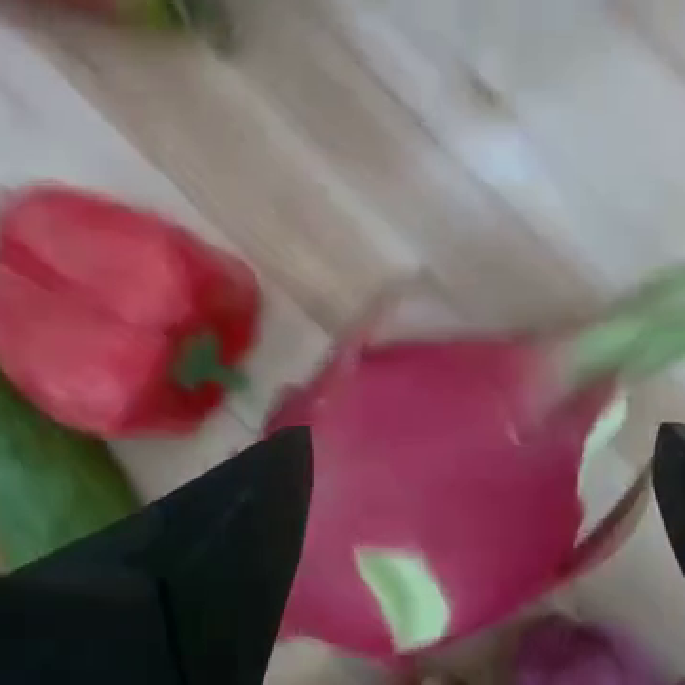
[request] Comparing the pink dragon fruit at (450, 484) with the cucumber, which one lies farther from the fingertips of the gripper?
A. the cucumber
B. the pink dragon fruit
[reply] A.
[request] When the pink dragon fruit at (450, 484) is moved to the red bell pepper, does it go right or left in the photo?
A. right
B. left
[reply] B.
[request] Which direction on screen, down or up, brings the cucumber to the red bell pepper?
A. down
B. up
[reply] B.
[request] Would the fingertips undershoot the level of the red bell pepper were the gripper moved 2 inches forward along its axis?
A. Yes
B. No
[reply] A.
